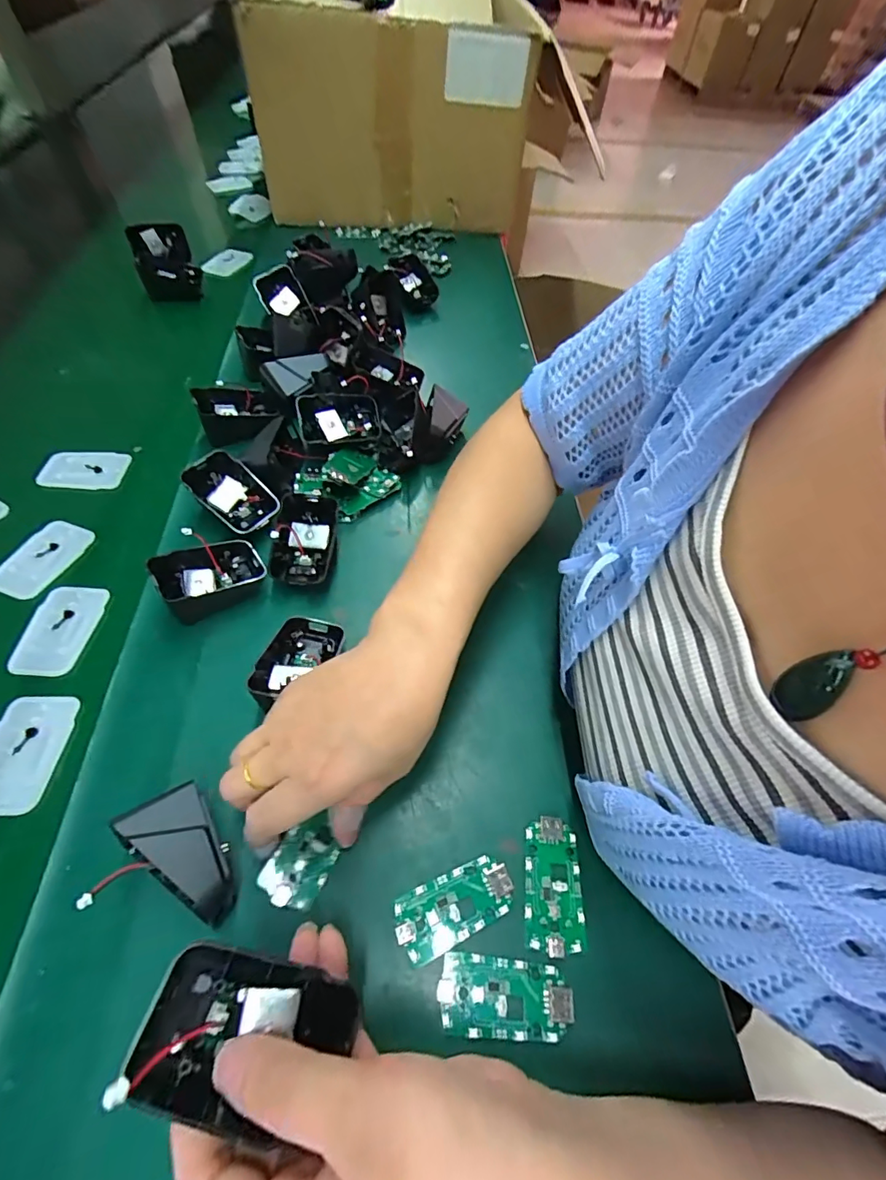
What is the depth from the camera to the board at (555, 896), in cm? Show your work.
Opposite edges: (555, 817), (555, 959)
Physical size across the view ≈ 7.7 cm
Size in pixels = 959 - 817 = 142 px
Focal length ≈ 480 px
Distance = focal length * physical size / size in pixels = 480 * 7.7 / 142 = 26.0 cm
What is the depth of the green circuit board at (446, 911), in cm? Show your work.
Opposite edges: (397, 942), (508, 872)
Physical size across the view ≈ 7.0 cm
Size in pixels = sqrt((508 - 397)^2 + (942 - 872)^2) = 131 px
Distance = focal length * physical size / size in pixels = 480 * 7.0 / 131 = 25.6 cm
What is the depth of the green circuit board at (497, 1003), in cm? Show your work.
Opposite edges: (436, 992), (574, 1009)
Physical size across the view ≈ 6.8 cm
Size in pixels = sqrt((574 - 436)^2 + (1009 - 992)^2) = 139 px
Distance = focal length * physical size / size in pixels = 480 * 6.8 / 139 = 23.5 cm
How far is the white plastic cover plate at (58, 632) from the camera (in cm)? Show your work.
Opposite edges: (84, 587), (33, 676)
Physical size across the view ≈ 7.2 cm
Size in pixels = sqrt((84 - 33)^2 + (676 - 587)^2) = 103 px
Distance = focal length * physical size / size in pixels = 480 * 7.2 / 103 = 33.6 cm
